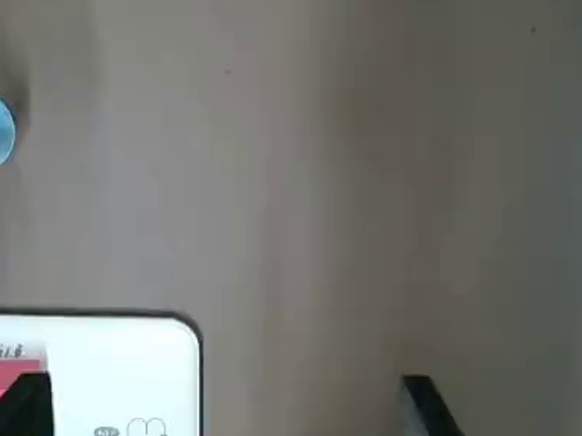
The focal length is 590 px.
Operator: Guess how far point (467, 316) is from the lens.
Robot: 64.0 cm
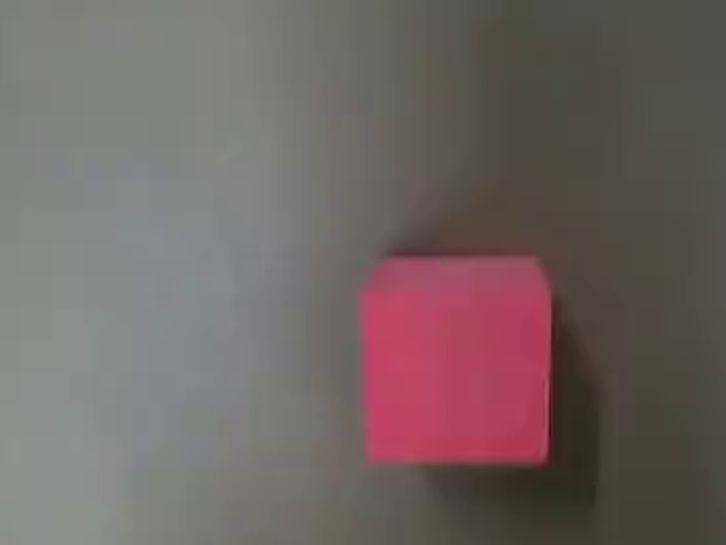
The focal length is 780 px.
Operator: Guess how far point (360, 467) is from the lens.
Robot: 32.2 cm
